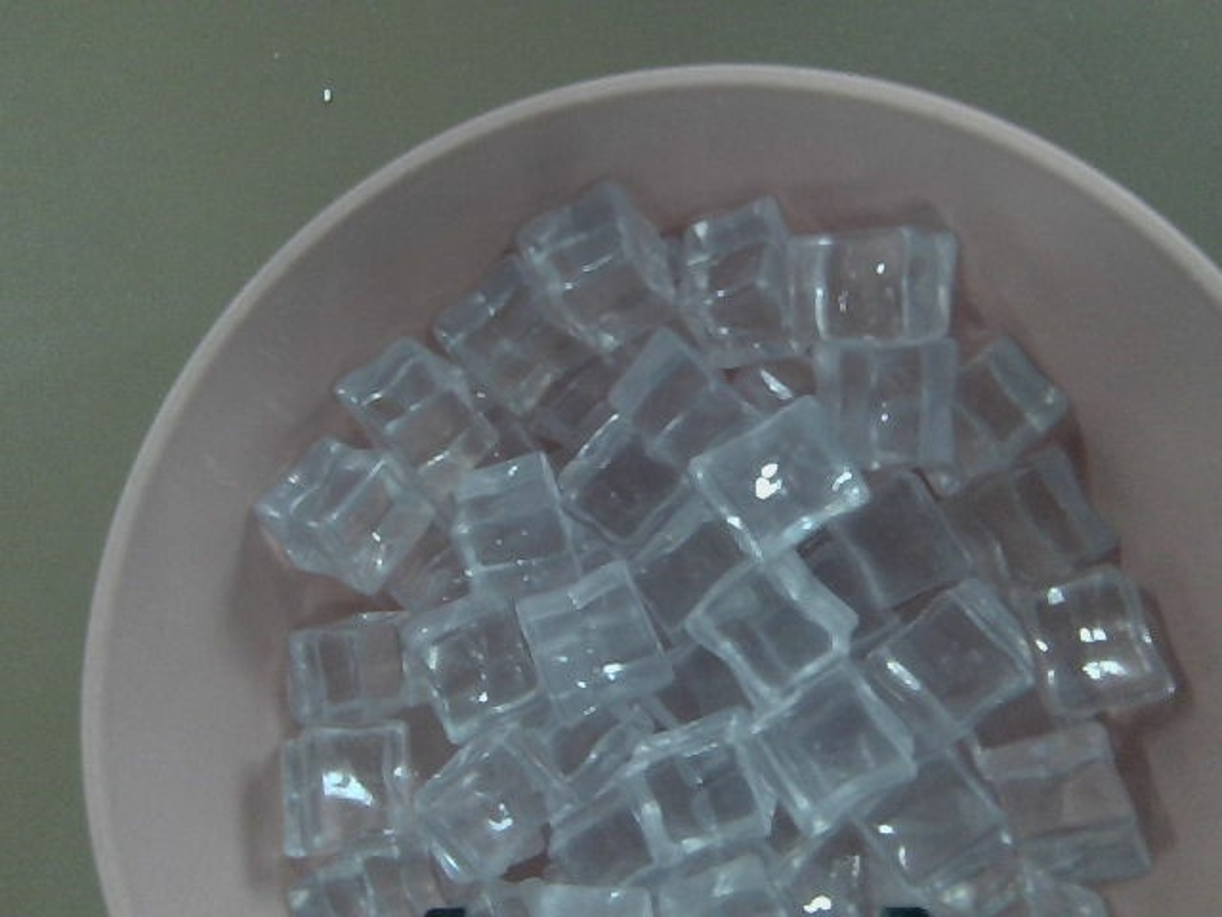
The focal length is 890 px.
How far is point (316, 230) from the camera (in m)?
0.143
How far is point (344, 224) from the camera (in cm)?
14.3
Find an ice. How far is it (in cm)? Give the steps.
Location: (346, 778)
Opposite edges: (284, 793), (410, 786)
Span in the image = sqrt((410 - 284)**2 + (793 - 786)**2) = 126 px
Physical span ~ 2.4 cm
Distance from the camera = focal length * physical span / span in the image = 890 * 2.4 / 126 = 17.0 cm
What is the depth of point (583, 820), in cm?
17.5
